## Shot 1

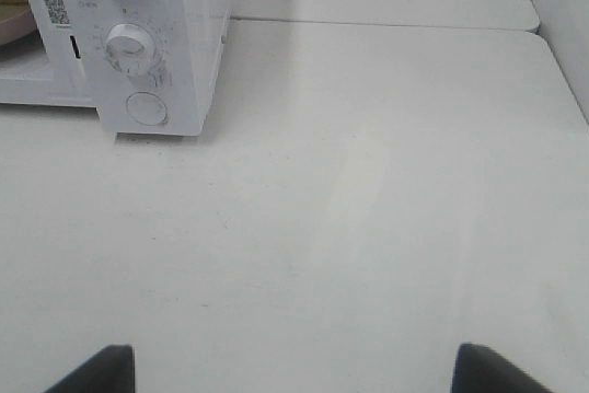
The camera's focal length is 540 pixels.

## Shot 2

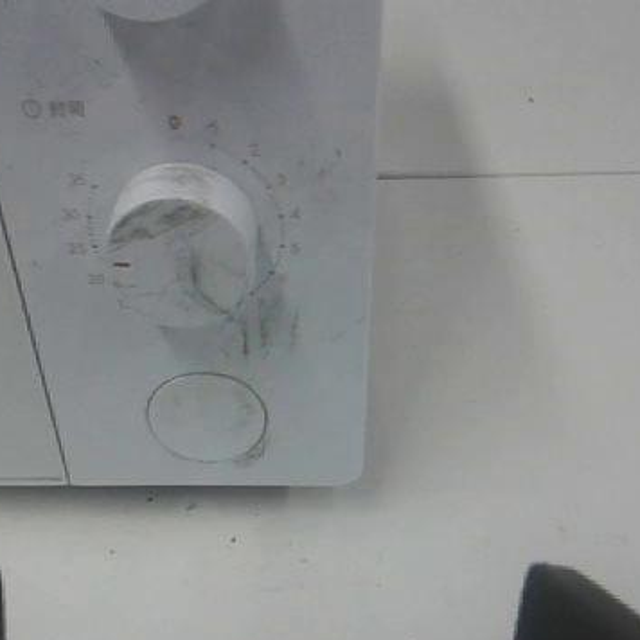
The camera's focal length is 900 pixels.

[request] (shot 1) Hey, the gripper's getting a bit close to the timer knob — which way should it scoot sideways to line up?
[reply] left
